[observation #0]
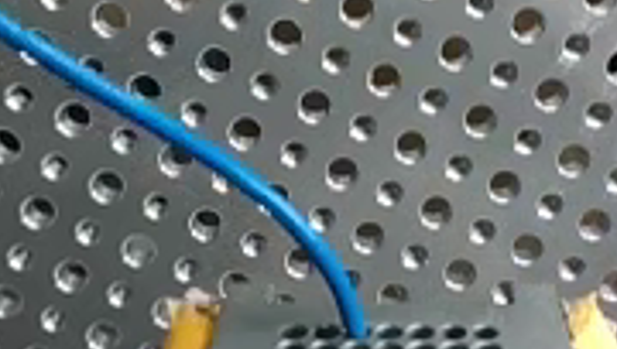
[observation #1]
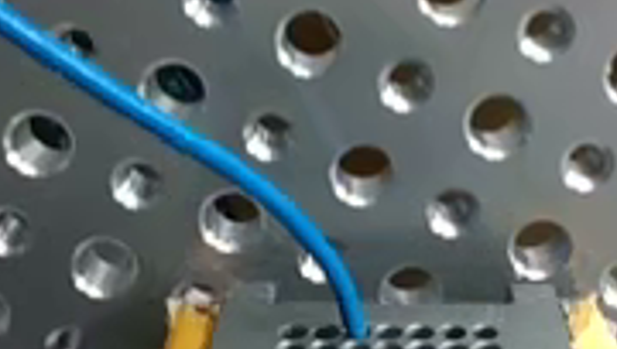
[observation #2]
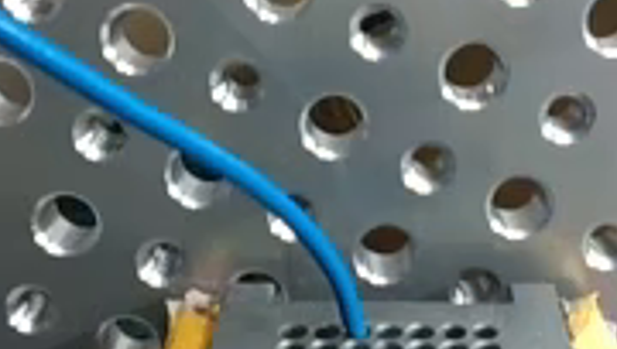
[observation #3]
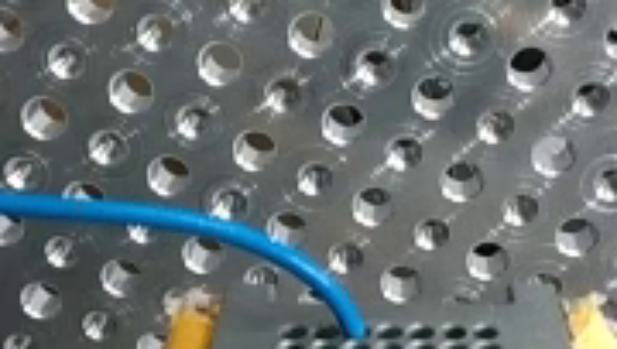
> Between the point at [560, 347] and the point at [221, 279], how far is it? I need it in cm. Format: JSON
{"value_cm": 12.8}
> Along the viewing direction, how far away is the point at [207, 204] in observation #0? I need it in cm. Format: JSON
{"value_cm": 28.2}
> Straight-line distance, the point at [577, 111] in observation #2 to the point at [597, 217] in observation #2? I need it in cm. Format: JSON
{"value_cm": 1.5}
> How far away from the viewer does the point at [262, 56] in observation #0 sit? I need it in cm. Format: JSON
{"value_cm": 27.1}
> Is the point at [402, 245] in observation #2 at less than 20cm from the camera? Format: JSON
{"value": true}
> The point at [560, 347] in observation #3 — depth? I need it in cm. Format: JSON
{"value_cm": 11.5}
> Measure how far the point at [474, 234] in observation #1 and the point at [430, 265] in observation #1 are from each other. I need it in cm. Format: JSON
{"value_cm": 0.8}
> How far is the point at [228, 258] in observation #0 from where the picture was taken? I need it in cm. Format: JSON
{"value_cm": 28.7}
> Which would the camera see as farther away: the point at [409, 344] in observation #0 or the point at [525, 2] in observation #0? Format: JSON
{"value": "point at [525, 2] in observation #0"}
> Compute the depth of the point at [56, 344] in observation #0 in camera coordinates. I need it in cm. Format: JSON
{"value_cm": 29.5}
